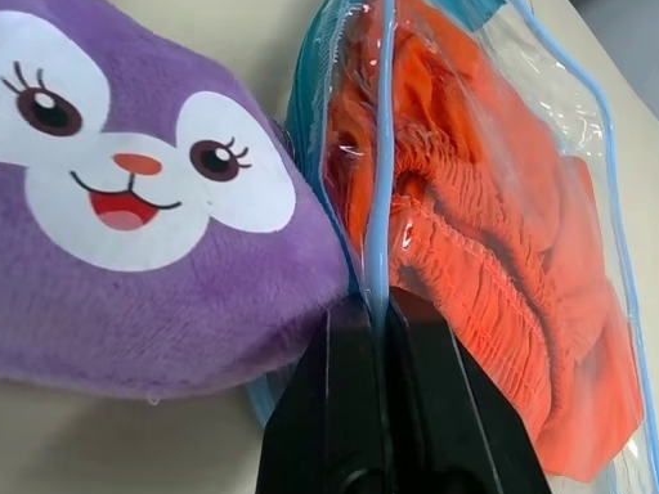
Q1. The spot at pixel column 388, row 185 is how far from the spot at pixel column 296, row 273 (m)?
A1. about 0.03 m

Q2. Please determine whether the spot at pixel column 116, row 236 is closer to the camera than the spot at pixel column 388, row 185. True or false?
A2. true

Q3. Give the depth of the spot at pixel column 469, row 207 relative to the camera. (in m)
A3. about 0.14 m

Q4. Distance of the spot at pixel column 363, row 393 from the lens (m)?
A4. about 0.07 m

